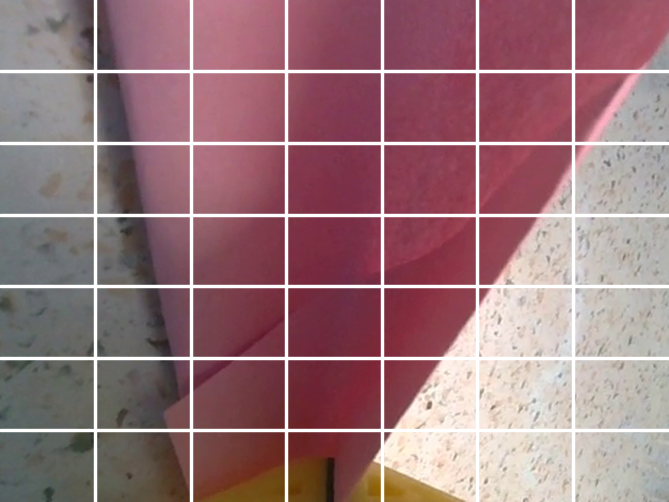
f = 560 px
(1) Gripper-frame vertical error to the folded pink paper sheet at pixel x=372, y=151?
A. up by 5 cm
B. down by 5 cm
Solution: A
